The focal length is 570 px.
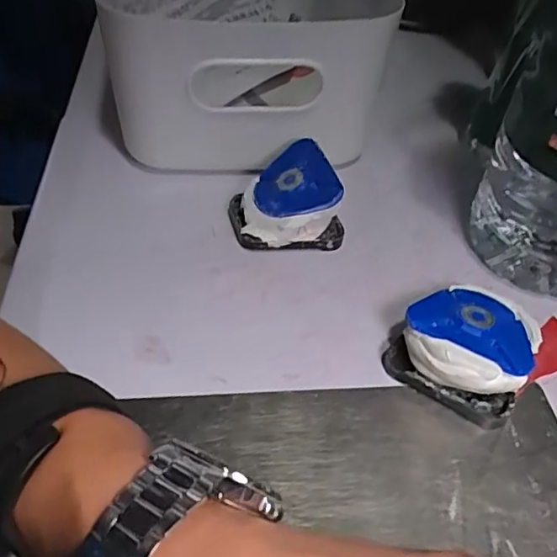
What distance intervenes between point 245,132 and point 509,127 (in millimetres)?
168

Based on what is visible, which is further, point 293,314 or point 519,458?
point 293,314

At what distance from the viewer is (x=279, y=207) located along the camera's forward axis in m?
0.352

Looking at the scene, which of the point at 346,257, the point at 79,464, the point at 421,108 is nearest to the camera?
the point at 79,464

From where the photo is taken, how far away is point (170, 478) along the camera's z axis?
167mm

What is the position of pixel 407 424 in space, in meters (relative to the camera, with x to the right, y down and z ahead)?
(0.064, 0.073, 0.282)

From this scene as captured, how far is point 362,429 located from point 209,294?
0.121 m

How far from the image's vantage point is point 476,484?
0.262m

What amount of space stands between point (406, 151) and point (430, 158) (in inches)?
0.77

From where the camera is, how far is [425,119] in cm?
49.8

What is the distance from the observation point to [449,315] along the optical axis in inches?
11.75

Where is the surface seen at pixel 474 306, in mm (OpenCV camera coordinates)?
(106, 15, 306)

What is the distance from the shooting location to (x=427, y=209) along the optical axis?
1.363 feet

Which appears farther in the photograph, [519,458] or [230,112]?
[230,112]

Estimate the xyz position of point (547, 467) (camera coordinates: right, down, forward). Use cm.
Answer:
(12.8, 9.0, 27.0)

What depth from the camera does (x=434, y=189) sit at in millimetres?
431

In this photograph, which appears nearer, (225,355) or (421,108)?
(225,355)

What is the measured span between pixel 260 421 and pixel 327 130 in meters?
0.219

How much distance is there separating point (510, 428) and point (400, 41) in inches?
18.27

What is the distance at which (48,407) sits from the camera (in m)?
0.193

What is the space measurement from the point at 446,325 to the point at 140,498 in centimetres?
18.6

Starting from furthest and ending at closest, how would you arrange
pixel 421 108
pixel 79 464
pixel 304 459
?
pixel 421 108
pixel 304 459
pixel 79 464

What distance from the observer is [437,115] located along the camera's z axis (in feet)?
1.655
